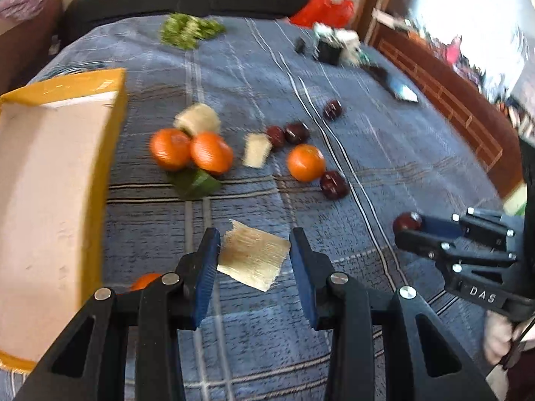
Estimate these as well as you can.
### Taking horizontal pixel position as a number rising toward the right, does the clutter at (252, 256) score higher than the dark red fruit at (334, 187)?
No

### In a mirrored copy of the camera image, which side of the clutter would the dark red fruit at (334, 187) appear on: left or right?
Left

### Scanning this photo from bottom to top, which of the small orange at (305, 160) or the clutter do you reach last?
The small orange

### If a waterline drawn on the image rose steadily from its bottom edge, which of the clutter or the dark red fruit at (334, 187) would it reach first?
The clutter

